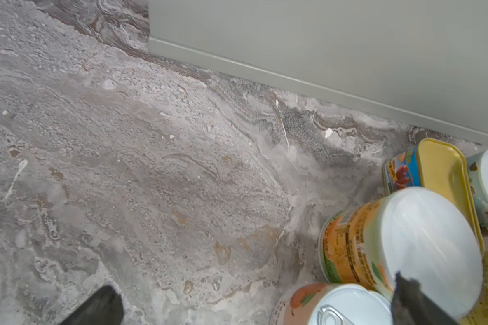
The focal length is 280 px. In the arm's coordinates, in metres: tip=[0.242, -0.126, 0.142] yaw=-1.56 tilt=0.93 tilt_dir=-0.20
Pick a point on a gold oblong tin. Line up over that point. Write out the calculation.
Gold oblong tin: at (441, 160)
Spot straight below the gripper: (203, 287)
Error right in the image ≈ 0.209 m
Error up in the image ≈ 0.098 m
Image right, in the arm's axes = (cos(yaw), sin(yaw)) = (cos(-1.56), sin(-1.56)) = (0.011, -1.000)
Image up, in the arm's axes = (-sin(yaw), cos(yaw)) = (1.000, 0.011)
Move = error right * image right + error up * image up = 0.209 * (0.011, -1.000) + 0.098 * (1.000, 0.011) = (0.100, -0.208) m
Goal = tip + move = (0.242, -0.126) + (0.100, -0.208) = (0.342, -0.334) m
Length of the move = sqrt(0.100^2 + (-0.208)^2) = 0.231 m
Lined up already (within 0.02 m)? 0.231 >= 0.02, so no
